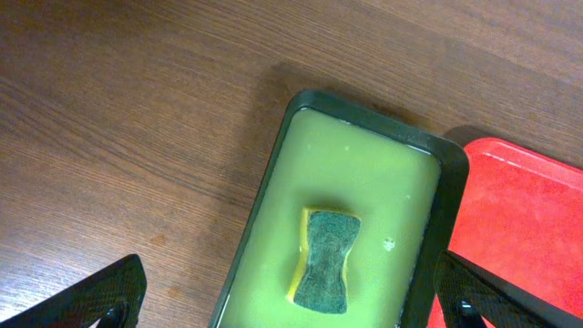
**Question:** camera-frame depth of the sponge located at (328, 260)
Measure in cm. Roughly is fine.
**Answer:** The distance between the lens and the sponge located at (328, 260) is 28cm.

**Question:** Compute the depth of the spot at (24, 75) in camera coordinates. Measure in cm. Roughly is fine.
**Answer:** The z-distance from the camera to the spot at (24, 75) is 30cm.

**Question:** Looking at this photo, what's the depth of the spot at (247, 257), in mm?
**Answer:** Seen from the camera, the spot at (247, 257) lies at a depth of 292mm.

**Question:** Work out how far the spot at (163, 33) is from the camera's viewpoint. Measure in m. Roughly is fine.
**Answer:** The range from the camera to the spot at (163, 33) is 0.32m.

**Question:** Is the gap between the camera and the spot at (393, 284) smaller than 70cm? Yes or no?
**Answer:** yes

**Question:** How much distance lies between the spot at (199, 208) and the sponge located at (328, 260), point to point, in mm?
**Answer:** The spot at (199, 208) and the sponge located at (328, 260) are 137mm apart.

